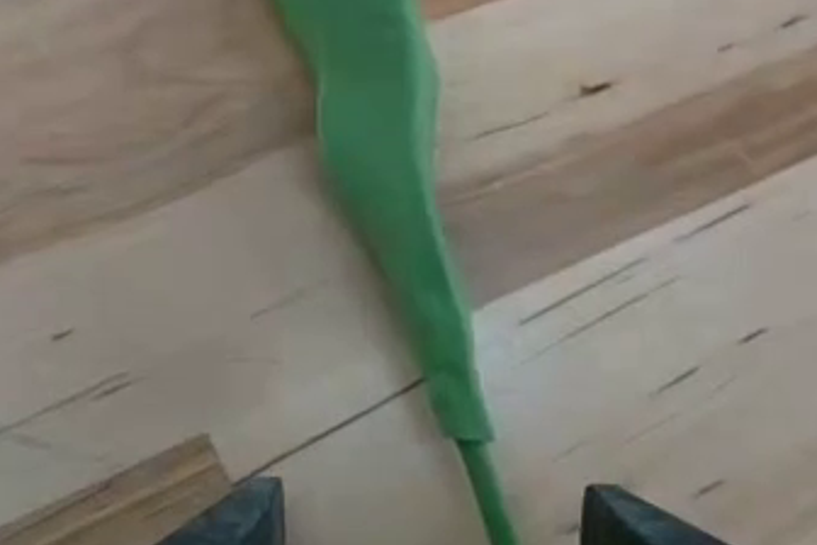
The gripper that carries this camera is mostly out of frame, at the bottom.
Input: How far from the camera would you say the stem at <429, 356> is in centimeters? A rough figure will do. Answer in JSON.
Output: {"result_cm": 12}
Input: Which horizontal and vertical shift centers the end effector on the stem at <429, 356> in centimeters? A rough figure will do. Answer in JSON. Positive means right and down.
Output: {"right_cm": 0, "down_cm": -2}
